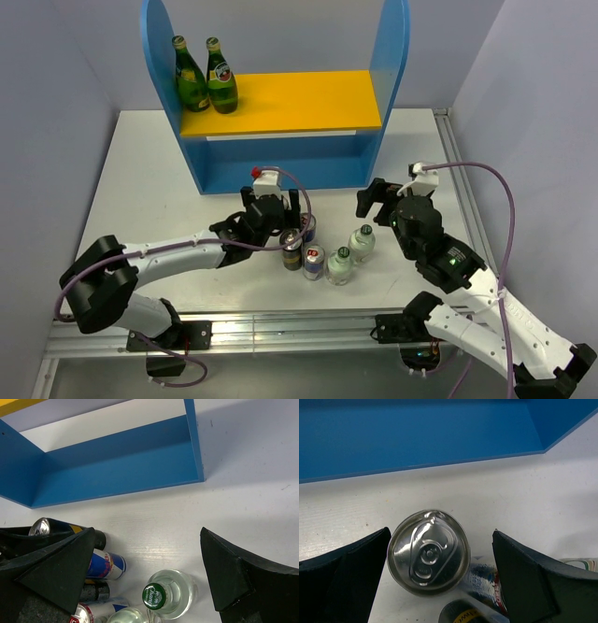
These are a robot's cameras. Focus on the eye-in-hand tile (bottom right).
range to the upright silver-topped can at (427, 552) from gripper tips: 1.4 inches
